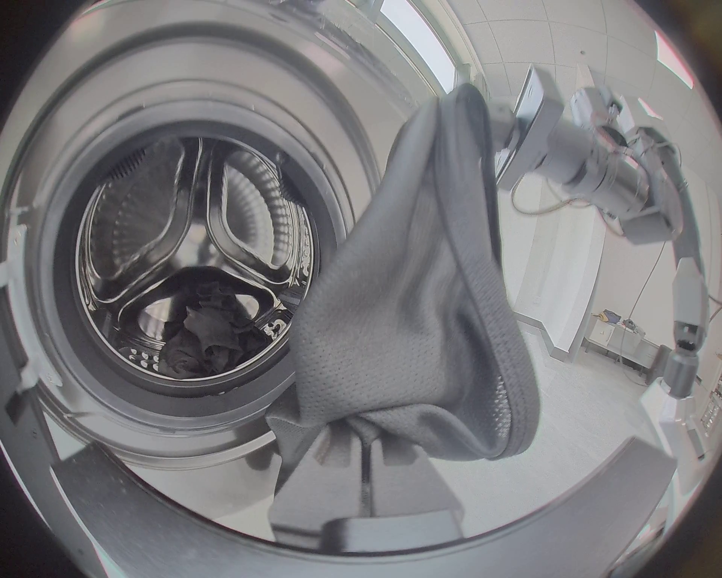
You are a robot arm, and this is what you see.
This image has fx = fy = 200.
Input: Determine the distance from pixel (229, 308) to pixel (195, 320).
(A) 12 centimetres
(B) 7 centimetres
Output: B
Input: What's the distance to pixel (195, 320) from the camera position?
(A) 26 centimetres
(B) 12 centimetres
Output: A
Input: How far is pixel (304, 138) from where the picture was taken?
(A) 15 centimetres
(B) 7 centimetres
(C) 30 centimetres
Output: A
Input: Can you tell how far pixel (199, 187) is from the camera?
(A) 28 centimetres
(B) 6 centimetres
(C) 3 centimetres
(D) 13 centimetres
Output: A
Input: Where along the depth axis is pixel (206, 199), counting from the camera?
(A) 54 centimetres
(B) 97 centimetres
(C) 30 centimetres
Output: C
